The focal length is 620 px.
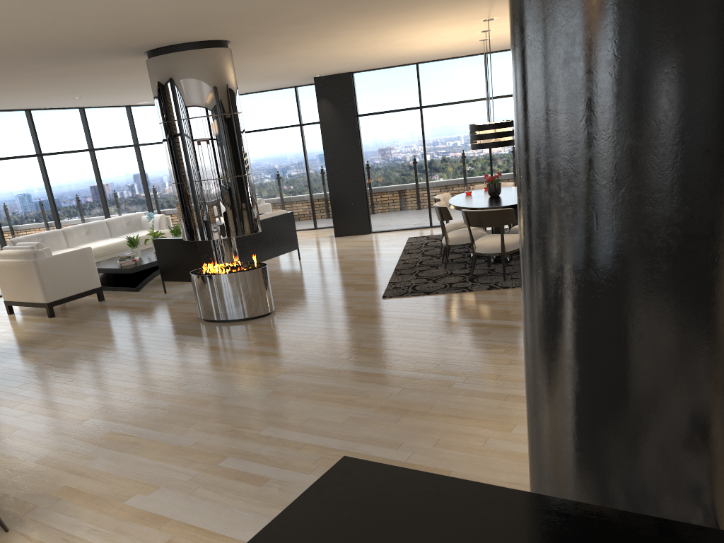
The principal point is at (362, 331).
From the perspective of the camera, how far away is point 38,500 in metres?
3.52

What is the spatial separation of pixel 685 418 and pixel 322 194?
1102 centimetres

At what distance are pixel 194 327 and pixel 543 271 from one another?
206 inches

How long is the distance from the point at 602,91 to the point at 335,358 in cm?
367

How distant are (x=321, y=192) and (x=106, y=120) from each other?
4101 millimetres

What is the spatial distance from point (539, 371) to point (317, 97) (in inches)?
376

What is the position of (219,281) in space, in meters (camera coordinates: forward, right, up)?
(6.51, -1.49, 0.52)

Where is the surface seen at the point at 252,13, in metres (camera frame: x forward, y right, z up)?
(4.90, -0.86, 2.50)

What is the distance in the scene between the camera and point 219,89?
5.97m

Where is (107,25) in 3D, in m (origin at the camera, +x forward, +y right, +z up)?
(4.69, -1.91, 2.30)

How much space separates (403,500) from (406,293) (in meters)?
5.73

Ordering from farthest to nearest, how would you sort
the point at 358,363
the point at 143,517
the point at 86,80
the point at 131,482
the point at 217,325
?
the point at 86,80, the point at 217,325, the point at 358,363, the point at 131,482, the point at 143,517

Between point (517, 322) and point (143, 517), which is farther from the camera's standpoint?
point (517, 322)

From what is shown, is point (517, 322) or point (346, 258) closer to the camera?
point (517, 322)

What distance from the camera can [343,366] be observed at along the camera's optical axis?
498 cm

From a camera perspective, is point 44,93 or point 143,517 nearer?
point 143,517

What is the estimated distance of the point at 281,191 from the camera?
12.6 metres

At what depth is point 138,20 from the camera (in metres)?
4.63

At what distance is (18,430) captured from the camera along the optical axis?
452cm

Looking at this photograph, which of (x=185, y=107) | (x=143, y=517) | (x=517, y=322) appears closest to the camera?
(x=143, y=517)

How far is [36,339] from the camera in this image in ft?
22.8

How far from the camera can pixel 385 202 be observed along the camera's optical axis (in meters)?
11.1

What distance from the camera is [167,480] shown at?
3.57 m
